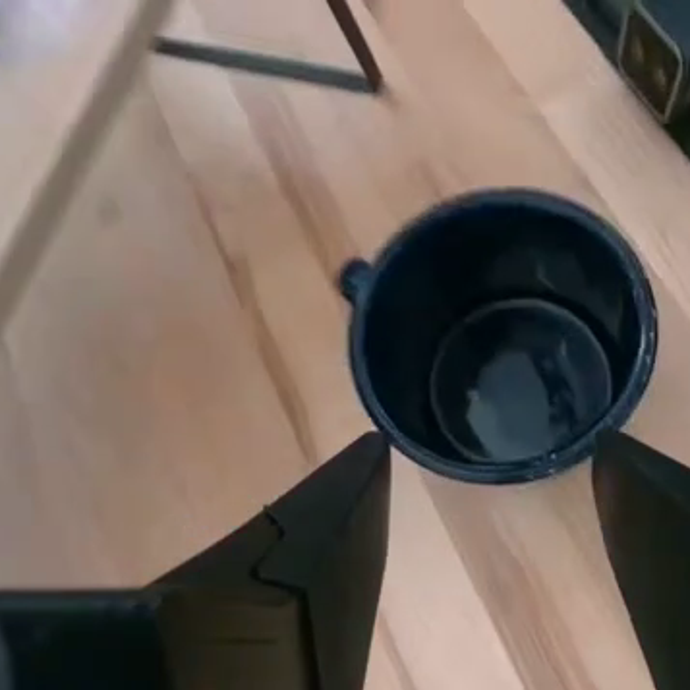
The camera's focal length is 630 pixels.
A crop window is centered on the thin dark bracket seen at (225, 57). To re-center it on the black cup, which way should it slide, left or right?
right
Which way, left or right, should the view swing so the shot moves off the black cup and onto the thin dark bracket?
left
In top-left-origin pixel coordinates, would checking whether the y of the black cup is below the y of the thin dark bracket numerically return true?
no
